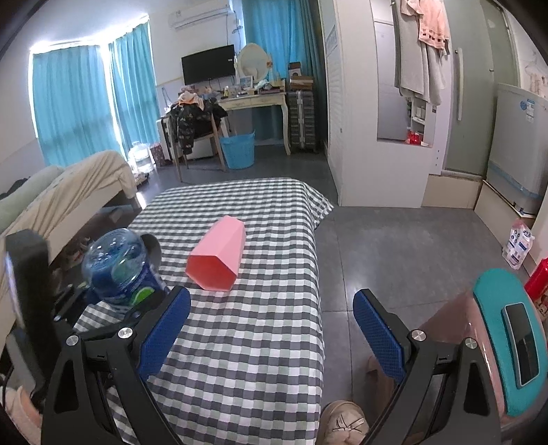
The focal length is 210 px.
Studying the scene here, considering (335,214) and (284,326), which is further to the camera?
(335,214)

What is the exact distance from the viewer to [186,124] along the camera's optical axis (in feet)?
4.917

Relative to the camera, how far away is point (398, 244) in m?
0.993

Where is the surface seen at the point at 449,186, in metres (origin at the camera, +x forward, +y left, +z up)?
(1.109, -1.228, 0.267)

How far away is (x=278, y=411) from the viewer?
0.430ft

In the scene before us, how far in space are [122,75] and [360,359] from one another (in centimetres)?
429.7

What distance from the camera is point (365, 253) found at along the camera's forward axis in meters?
0.973

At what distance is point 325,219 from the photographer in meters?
1.224

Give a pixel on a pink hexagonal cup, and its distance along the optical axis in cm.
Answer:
(217, 260), 22.8 cm

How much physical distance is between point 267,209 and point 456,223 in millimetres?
1407

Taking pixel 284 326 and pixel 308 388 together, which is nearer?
pixel 308 388

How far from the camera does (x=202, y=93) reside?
2300mm

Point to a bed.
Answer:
(64, 190)

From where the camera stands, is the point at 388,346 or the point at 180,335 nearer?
the point at 388,346

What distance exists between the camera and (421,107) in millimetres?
874

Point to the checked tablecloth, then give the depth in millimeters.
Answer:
(259, 343), 194 millimeters

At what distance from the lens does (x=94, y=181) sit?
108.8 centimetres

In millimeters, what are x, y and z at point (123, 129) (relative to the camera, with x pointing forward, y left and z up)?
(2732, 2552, 1611)

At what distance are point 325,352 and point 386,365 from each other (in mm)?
687

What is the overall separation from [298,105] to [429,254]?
1808 millimetres
